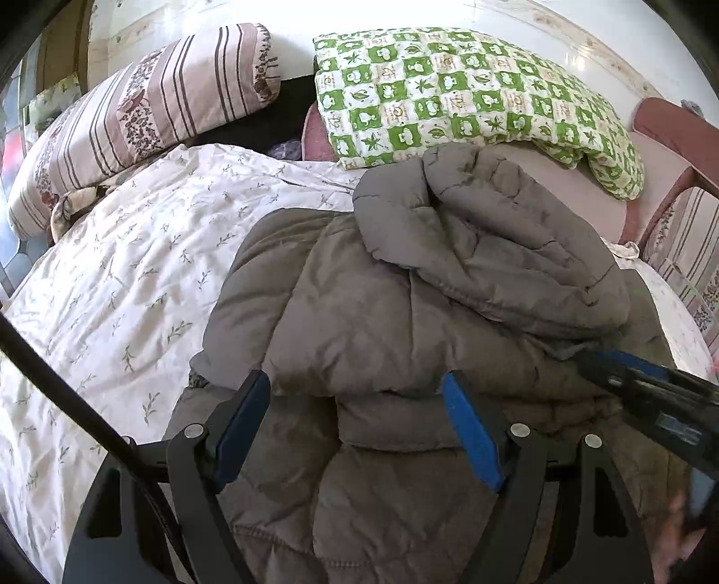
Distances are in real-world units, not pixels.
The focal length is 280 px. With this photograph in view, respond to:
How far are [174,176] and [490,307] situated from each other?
520 mm

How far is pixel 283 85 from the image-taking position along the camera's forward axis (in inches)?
16.26

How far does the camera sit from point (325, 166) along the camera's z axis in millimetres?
407

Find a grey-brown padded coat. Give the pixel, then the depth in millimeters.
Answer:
(404, 314), 145 millimeters

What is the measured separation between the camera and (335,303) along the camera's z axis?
0.497 feet

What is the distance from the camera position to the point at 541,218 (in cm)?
22.0

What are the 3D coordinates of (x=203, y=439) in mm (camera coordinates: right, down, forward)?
(-46, 41, 66)

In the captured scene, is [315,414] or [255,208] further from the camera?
[255,208]

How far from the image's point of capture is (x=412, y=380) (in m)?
0.128

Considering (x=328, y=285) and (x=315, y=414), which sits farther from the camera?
(x=328, y=285)

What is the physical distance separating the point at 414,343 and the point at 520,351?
2.59 inches

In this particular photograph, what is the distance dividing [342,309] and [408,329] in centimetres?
3.6

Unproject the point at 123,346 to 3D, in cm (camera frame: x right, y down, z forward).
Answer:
(-20.3, 3.9, 17.4)

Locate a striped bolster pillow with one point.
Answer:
(148, 107)

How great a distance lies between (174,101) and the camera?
11.92 inches

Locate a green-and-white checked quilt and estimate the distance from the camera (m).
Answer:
(449, 90), 0.298 m

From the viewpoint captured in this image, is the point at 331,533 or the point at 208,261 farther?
the point at 208,261

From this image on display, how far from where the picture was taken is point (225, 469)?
62 millimetres

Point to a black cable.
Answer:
[67,395]

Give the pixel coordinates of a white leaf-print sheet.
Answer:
(112, 292)

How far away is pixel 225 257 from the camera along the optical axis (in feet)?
0.922

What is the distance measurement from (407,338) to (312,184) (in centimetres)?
34.7
